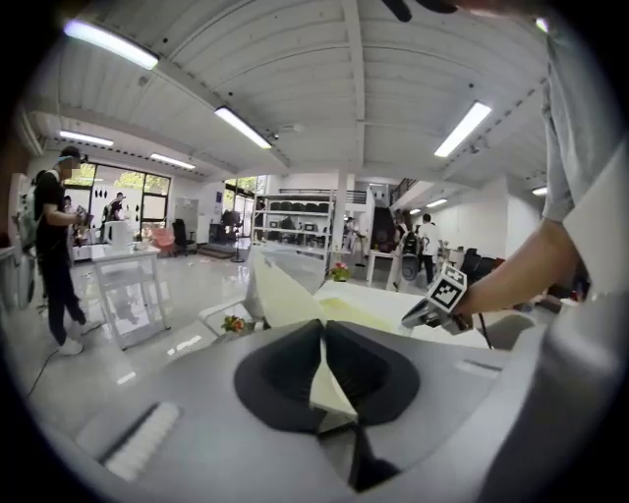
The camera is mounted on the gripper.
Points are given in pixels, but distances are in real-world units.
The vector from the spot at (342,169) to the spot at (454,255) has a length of 3516 mm.
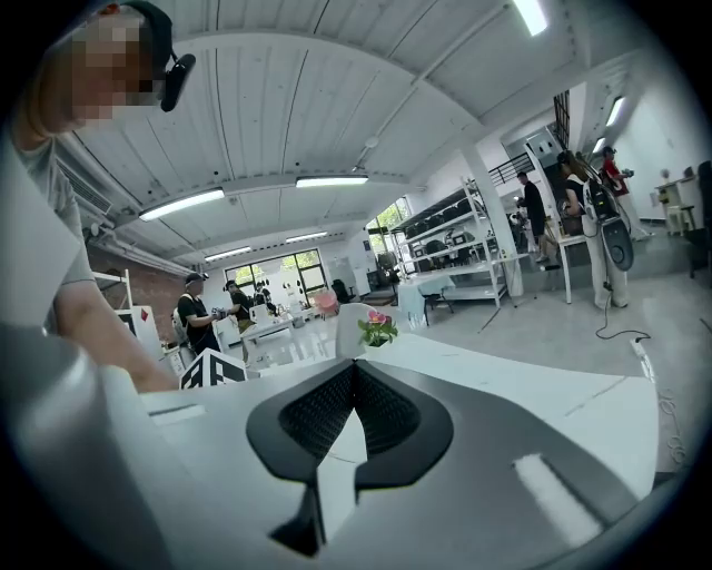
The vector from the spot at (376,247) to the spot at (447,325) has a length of 3623 mm.
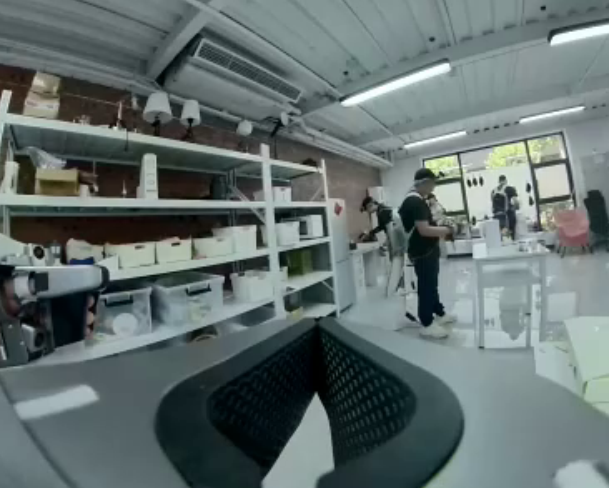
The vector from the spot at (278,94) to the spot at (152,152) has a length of 1441 mm.
